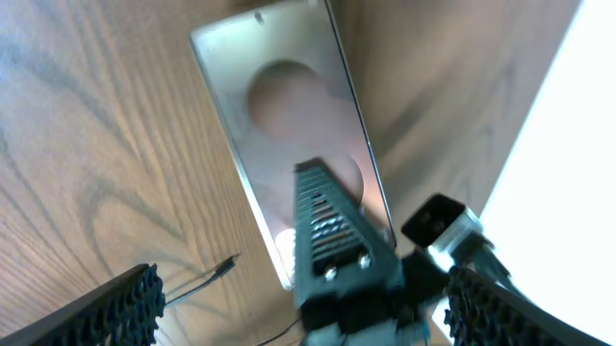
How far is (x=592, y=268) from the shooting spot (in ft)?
1.636

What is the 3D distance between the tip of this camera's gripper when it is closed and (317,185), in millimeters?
81

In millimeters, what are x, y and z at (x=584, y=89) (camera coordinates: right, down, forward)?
(365, -112, 412)

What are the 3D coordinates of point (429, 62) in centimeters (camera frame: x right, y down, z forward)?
(12.4, -11.6, 32.5)

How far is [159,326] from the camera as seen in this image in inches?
15.46

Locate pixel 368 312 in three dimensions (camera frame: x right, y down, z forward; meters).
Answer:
(0.032, 0.077, 0.172)

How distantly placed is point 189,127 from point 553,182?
0.549 m

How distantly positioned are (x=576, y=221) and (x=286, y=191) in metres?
0.538

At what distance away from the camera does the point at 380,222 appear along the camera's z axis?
200 mm

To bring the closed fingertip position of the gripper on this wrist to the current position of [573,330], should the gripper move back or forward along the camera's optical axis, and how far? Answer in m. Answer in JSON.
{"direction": "back", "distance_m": 0.035}

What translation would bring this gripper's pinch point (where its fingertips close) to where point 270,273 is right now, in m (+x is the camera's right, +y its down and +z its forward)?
(-0.054, 0.105, 0.339)

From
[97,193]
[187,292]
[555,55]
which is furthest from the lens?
[555,55]

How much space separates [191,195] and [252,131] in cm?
15.3

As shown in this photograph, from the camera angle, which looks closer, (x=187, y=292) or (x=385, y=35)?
(x=385, y=35)

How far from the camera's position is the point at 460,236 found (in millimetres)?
196

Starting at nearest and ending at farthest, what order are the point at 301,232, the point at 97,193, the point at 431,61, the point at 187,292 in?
the point at 301,232
the point at 97,193
the point at 431,61
the point at 187,292

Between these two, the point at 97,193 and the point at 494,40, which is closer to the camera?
the point at 97,193

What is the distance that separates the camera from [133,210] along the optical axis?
0.897 ft

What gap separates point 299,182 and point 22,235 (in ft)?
0.774

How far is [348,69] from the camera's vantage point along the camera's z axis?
0.285 metres

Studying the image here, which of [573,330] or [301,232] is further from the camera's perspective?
[301,232]

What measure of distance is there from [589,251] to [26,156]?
70.7cm

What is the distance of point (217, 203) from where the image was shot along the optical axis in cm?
31.2

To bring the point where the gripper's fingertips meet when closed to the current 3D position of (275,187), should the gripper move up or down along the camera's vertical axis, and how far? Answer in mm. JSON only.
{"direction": "up", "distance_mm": 26}

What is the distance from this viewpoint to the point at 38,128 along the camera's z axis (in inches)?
8.00

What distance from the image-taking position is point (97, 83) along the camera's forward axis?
203 mm

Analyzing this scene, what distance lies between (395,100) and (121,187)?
0.274m
